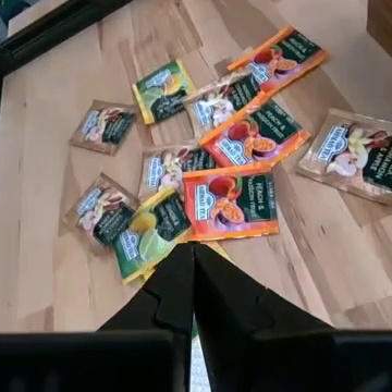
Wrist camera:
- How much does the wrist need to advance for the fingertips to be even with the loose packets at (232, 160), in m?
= 0.208
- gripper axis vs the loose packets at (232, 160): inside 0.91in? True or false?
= false
